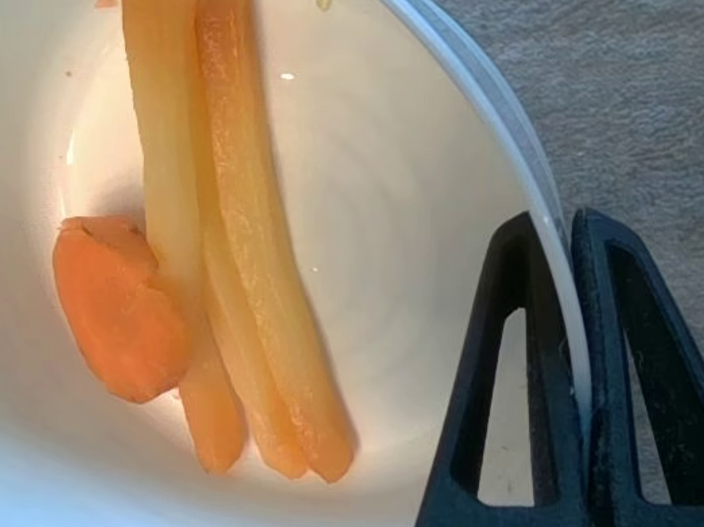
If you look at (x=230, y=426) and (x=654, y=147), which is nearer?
(x=230, y=426)

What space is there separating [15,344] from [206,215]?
45mm

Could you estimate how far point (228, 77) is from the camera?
133mm

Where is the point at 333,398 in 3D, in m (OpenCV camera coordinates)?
(-0.003, 0.023, 0.148)

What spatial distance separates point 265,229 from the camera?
0.455 ft

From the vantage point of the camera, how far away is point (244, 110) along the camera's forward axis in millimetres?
135

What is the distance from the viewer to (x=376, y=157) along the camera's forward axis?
140mm

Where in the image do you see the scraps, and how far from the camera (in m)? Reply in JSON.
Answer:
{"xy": [222, 225], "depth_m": 0.139}

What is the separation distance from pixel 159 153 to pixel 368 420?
5.7cm

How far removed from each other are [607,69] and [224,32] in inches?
24.30

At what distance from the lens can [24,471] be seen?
0.153 meters

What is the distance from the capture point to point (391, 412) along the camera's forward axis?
0.153 meters

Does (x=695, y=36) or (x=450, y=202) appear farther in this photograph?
(x=695, y=36)

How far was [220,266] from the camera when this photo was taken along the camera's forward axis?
14.0 cm

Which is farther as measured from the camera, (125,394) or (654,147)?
(654,147)

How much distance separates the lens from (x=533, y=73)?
2.311 ft

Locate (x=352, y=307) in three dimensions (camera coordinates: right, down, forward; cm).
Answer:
(0.1, 0.7, 15.0)

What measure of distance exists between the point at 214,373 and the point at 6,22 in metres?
0.062
